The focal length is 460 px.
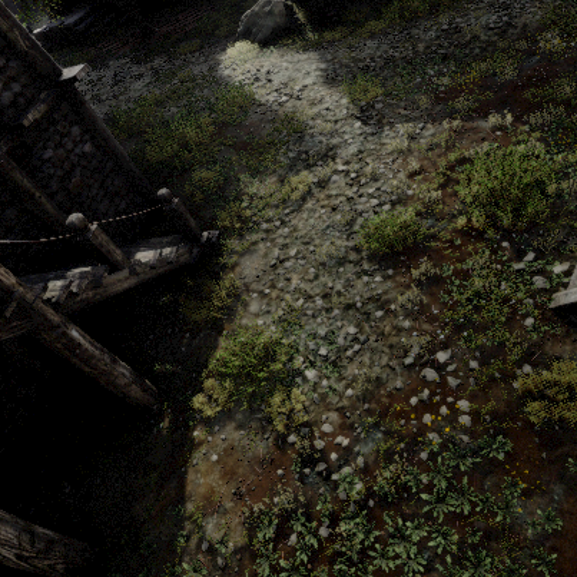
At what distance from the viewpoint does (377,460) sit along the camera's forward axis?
6302 mm

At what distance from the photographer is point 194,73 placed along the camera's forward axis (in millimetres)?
16107

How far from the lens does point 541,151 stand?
317 inches

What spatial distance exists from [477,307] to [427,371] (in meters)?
1.36

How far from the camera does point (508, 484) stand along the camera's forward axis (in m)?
5.51

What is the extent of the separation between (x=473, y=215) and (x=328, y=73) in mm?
7500

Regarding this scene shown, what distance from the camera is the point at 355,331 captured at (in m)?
7.65

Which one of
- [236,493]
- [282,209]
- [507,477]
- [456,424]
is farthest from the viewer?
[282,209]

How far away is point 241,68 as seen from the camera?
48.5 feet

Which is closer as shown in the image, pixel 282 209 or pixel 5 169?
pixel 5 169

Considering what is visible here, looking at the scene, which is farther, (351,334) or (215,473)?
(351,334)

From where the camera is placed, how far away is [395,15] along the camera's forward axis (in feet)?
45.1

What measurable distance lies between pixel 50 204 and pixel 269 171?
195 inches

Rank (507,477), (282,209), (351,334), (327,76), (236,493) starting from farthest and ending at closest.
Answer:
1. (327,76)
2. (282,209)
3. (351,334)
4. (236,493)
5. (507,477)

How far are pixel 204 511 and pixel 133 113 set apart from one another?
1187cm

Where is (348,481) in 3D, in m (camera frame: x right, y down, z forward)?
(0.82, 2.56, 6.27)

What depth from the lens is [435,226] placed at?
27.5 feet

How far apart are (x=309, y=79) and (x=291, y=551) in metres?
12.1

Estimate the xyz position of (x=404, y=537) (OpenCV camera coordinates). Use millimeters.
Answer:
(1406, 2964, 5634)

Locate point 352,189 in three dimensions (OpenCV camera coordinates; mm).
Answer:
(1438, -2198, 9904)

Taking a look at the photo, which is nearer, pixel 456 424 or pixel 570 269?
pixel 456 424

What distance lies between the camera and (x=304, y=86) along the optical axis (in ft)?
43.1

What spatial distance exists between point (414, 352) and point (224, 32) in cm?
1632
